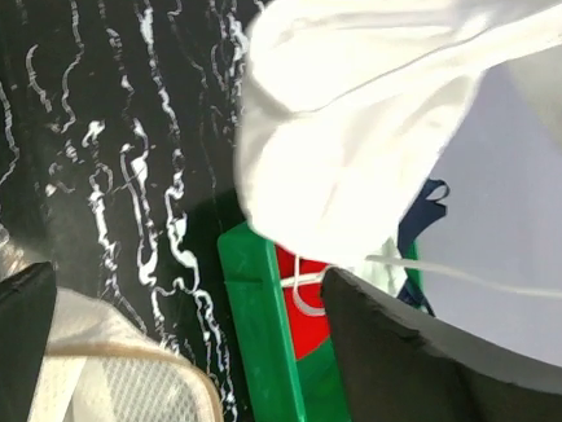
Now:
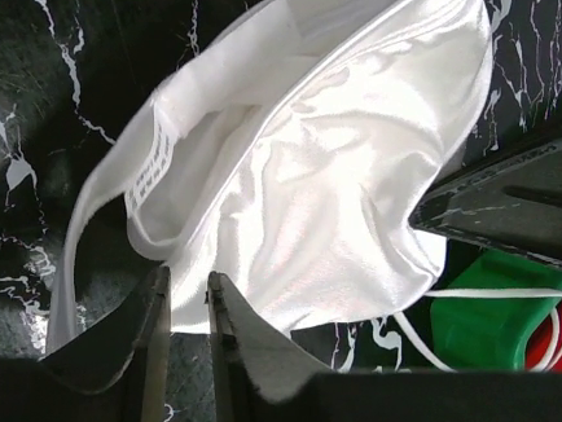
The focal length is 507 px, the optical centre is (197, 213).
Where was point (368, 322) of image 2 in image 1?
[166, 234]
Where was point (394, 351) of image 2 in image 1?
[191, 270]
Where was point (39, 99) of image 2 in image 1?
out of view
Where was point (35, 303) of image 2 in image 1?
out of view
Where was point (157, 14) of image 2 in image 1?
out of view
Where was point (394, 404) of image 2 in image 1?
on the gripper
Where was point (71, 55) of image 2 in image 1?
out of view
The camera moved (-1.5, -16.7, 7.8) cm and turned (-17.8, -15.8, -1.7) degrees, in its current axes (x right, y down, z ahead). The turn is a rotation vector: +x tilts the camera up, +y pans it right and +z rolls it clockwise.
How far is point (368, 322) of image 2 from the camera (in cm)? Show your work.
Same point in image 1: (166, 234)
Lens distortion: small
Without the rotation = (166, 234) rotated by (17.8, 15.8, 1.7) degrees = (312, 72)
Shift in y = 72 − 322 = -250 px
Pixels from centre = 72 − 213 = -141 px
Depth = (focal length × move down − pixels from centre × move ahead) / shift = (507 × (-16.7) − (-141) × 7.8) / (-250) = (-8466.9 − (-1099.8)) / (-250) = -7367.1 / (-250) = 29.5 cm
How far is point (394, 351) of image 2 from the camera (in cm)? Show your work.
Same point in image 1: (191, 270)
Lens distortion: small
Without the rotation = (191, 270) rotated by (17.8, 15.8, 1.7) degrees = (337, 111)
Shift in y = 111 − 351 = -240 px
Pixels from centre = 111 − 213 = -102 px
Depth = (focal length × move down − pixels from centre × move ahead) / shift = (507 × (-16.7) − (-102) × 7.8) / (-240) = (-8466.9 − (-795.6)) / (-240) = -7671.3 / (-240) = 32.0 cm
